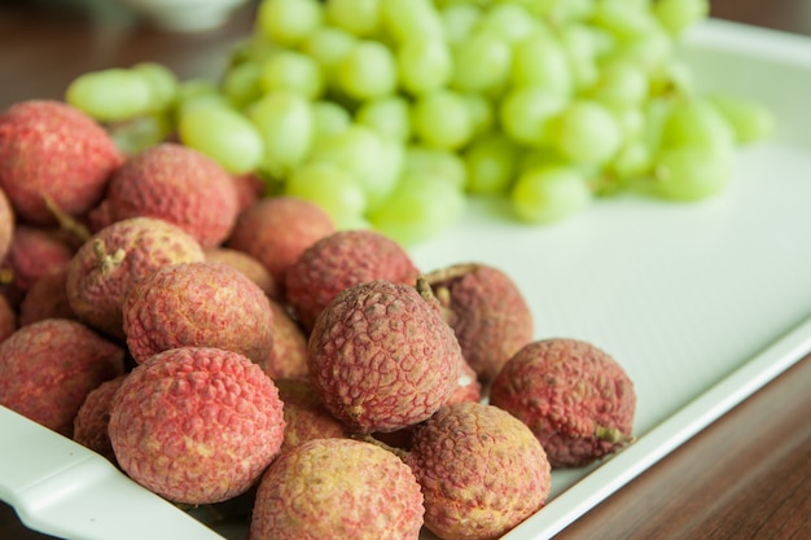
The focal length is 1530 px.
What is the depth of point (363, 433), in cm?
29.6
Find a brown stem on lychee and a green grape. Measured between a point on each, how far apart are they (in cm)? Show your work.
Brown stem on lychee: at (381, 444), depth: about 29.6 cm
Green grape: at (419, 209), depth: about 45.4 cm
Gap in the image plane: about 5.3 cm
Depth gap = 45.4 - 29.6 = 15.8 cm
Total distance = sqrt(gap in the image plane^2 + depth gap^2) = sqrt(5.3^2 + 15.8^2) = 16.7 cm
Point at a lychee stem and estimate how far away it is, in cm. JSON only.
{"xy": [66, 220], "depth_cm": 35.7}
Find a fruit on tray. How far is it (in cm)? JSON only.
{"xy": [569, 399], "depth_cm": 31.8}
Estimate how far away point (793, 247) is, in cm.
46.4
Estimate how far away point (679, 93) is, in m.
0.518
